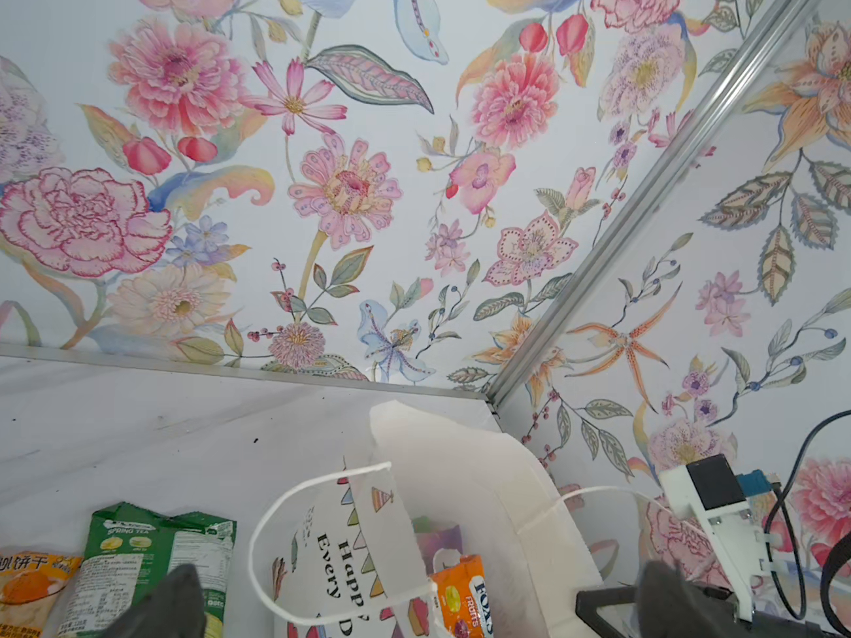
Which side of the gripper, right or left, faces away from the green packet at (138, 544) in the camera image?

Right.

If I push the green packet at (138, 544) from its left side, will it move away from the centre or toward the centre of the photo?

Toward the centre.

